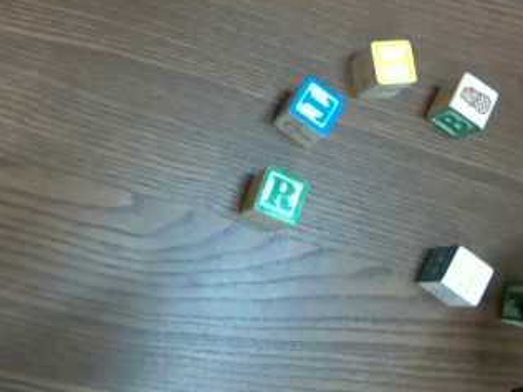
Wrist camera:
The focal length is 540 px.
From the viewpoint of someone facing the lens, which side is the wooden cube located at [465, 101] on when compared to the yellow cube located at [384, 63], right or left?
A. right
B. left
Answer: B
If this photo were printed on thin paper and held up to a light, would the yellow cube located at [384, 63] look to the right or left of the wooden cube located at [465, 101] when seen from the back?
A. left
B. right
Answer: B
